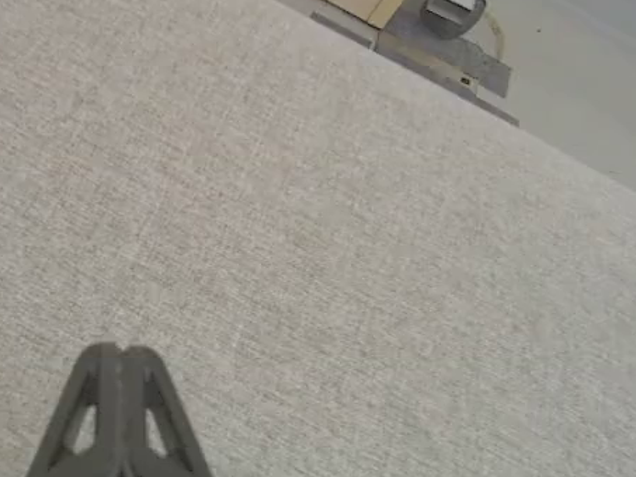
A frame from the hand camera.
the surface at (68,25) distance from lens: 207 millimeters
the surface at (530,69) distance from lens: 924 millimeters
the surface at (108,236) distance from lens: 177 millimeters
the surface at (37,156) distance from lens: 178 millimeters
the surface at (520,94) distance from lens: 903 millimeters
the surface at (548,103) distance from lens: 914 millimeters
